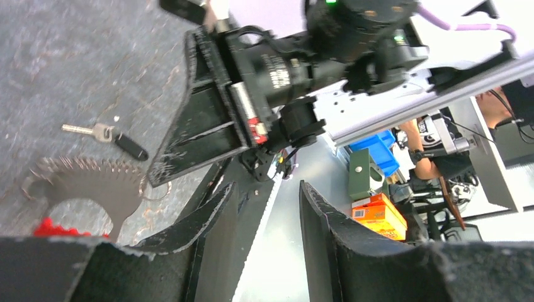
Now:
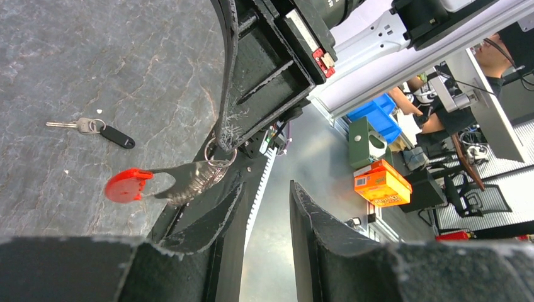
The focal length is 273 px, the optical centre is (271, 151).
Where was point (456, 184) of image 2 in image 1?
[437, 220]
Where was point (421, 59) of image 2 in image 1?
[429, 100]
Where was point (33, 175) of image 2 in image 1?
[41, 181]
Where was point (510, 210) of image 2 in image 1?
hidden
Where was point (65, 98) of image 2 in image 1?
[84, 101]
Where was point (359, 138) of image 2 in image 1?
[360, 169]
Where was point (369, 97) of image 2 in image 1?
[372, 131]
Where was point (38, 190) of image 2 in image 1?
[44, 199]
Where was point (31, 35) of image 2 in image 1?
[57, 32]
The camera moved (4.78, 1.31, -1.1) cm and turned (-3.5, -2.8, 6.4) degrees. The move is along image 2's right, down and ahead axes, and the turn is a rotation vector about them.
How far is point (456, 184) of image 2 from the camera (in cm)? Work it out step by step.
Same point in image 1: (437, 220)
Lens distortion: small
Without the rotation = (437, 220) rotated by (3.5, 2.8, -6.4) degrees = (460, 185)
Disparity in x = 460 − 456 = 4 px, too small to triangulate
Depth by eye ≈ 369.1 cm
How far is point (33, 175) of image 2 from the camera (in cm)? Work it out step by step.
Same point in image 1: (41, 181)
Lens distortion: small
Without the rotation = (41, 181) rotated by (3.5, 2.8, -6.4) degrees = (68, 187)
Disparity in x = 68 − 33 = 35 px
Pixels from centre = 68 − 271 = -203 px
Depth = (focal length × move right − pixels from centre × move ahead) / disparity = (273 × 4.78 − (-203) × (-1.1)) / 35 = (1304.94 − 223.3) / 35 = 1081.64 / 35 = 30.9 cm
